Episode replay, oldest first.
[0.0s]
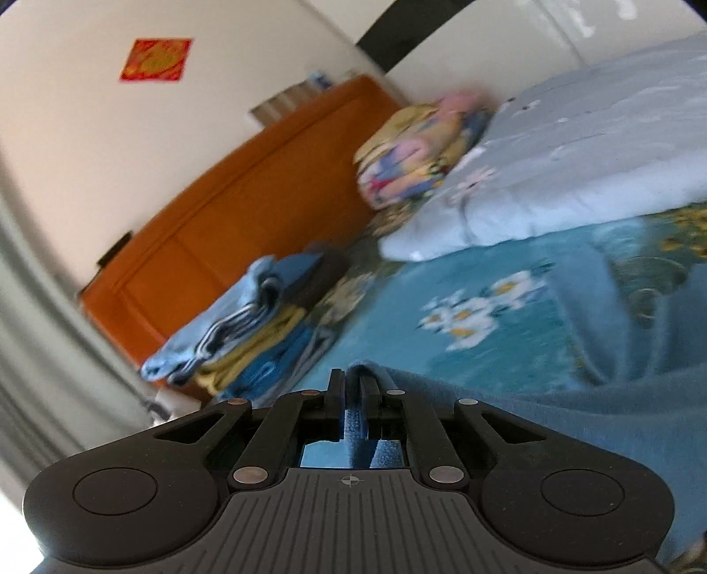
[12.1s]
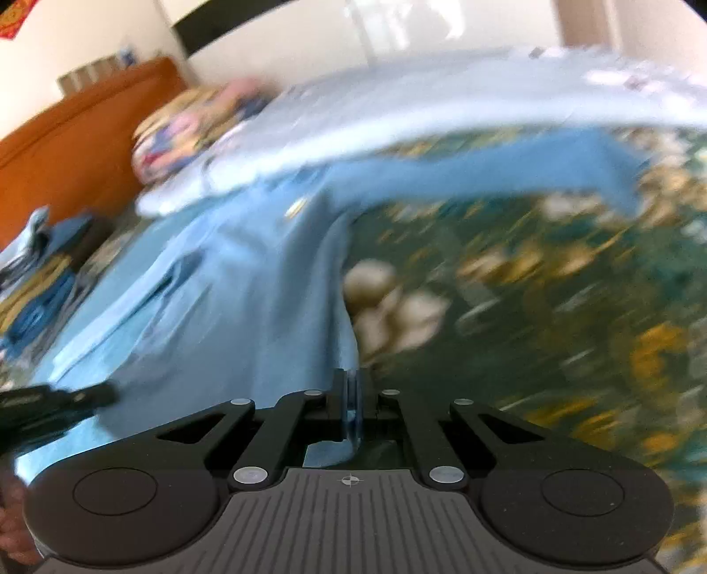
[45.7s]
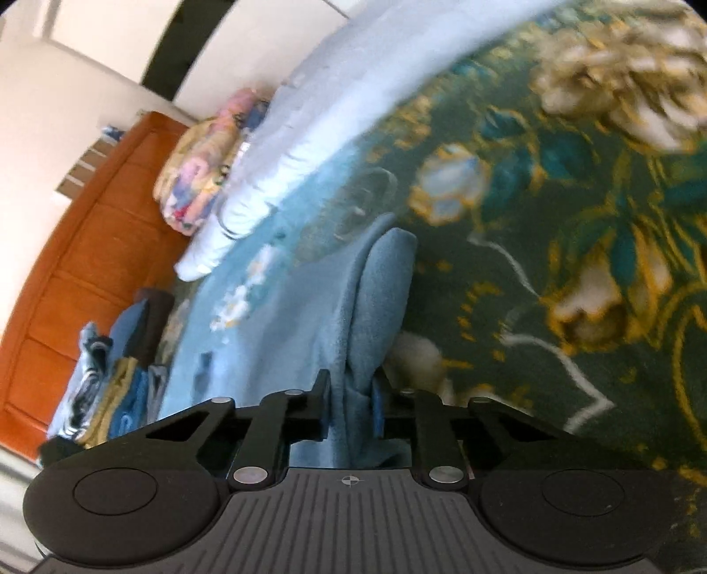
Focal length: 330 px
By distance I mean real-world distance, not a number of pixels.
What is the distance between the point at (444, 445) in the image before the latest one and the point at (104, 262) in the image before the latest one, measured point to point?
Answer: Taking depth into account, the point at (444, 445) in the image before the latest one and the point at (104, 262) in the image before the latest one are 942 millimeters apart.
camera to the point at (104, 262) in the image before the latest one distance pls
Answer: By my estimate, the point at (104, 262) in the image before the latest one is 706 millimeters from the camera.
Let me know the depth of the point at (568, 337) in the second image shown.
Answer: The depth of the point at (568, 337) in the second image shown is 172 millimeters.
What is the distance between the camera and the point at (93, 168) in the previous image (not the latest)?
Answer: The distance from the camera to the point at (93, 168) in the previous image (not the latest) is 946 millimeters.
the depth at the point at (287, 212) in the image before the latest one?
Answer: Relative to the camera, the point at (287, 212) in the image before the latest one sits at a depth of 420 millimeters.
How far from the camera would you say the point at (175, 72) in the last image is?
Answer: The point at (175, 72) in the last image sits 1390 millimeters from the camera.
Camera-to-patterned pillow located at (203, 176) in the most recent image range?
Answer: The patterned pillow located at (203, 176) in the most recent image sits 1034 millimeters from the camera.
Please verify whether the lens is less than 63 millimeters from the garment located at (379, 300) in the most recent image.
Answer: no
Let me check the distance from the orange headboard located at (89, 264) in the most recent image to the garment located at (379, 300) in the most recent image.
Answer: Straight-line distance, the orange headboard located at (89, 264) in the most recent image to the garment located at (379, 300) in the most recent image: 1332 millimeters.
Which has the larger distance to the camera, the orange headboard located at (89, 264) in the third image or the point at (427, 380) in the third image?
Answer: Comparing the point at (427, 380) in the third image and the orange headboard located at (89, 264) in the third image, the more distant object is the orange headboard located at (89, 264) in the third image.
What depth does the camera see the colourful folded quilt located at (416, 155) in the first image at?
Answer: The colourful folded quilt located at (416, 155) in the first image is at a depth of 1044 millimeters.
